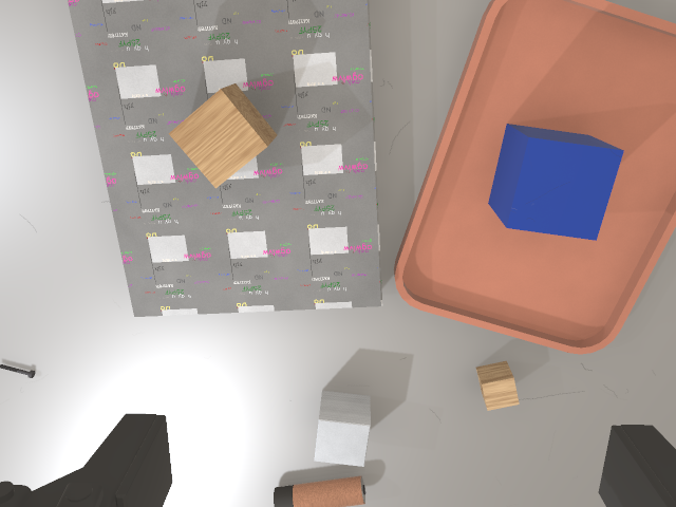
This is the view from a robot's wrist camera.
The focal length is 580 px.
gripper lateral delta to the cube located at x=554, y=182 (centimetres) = right by 10.3
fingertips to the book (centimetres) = 23.7
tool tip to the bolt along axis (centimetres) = 26.1
